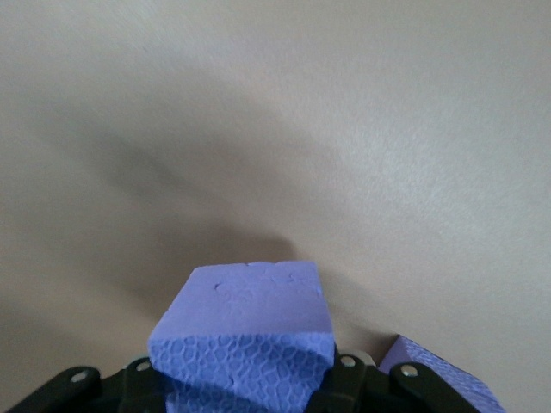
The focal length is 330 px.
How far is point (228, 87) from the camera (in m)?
0.179
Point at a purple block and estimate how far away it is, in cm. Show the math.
Location: (244, 340)
Endpoints: (150, 337), (333, 337)
Size in the image = 333 - 150 = 183 px
Real size ≈ 5.9 cm
Depth = focal length * real size / size in the image = 330 * 5.9 / 183 = 10.6 cm
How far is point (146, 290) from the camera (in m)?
0.202
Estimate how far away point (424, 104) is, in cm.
17.5
